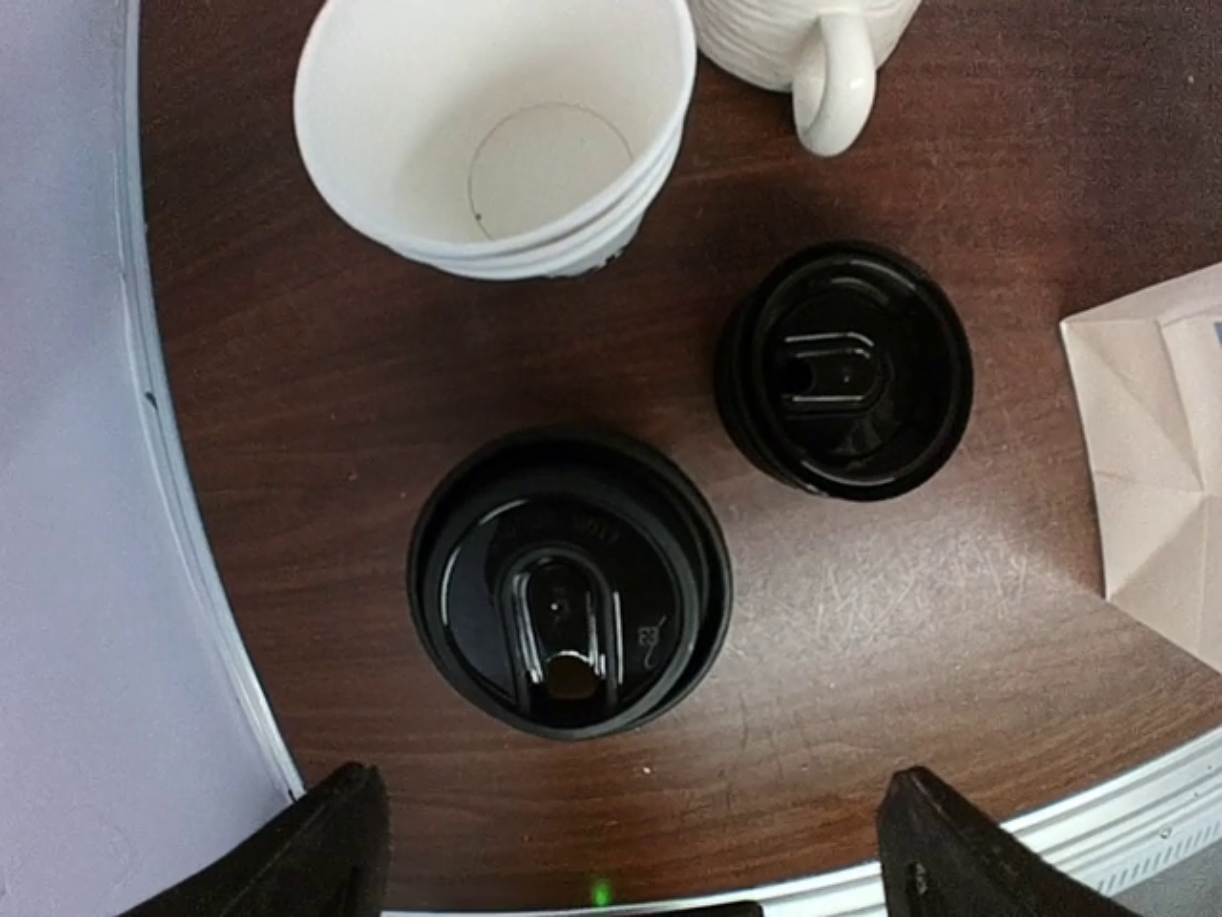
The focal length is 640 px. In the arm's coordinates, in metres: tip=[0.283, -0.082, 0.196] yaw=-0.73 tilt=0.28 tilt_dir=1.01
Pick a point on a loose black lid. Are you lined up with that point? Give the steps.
Loose black lid: pixel (844, 369)
Going straight down, the gripper lands at: (647, 650)
Offset right in the image ≈ 0.068 m
Offset up in the image ≈ 0.073 m
Image right, in the arm's axes = (cos(yaw), sin(yaw)) = (cos(-0.73), sin(-0.73)) = (0.745, -0.667)
Image up, in the arm's axes = (-sin(yaw), cos(yaw)) = (0.667, 0.745)
Move = offset right × image right + offset up × image up = 0.068 × (0.745, -0.667) + 0.073 × (0.667, 0.745) = (0.099, 0.009) m
Goal = tip + move = (0.283, -0.082) + (0.099, 0.009) = (0.382, -0.073) m
Length of the move = √(0.099² + 0.009²) = 0.099 m
Lined up (within 0.02 m)? 0.099 ≥ 0.02, so no
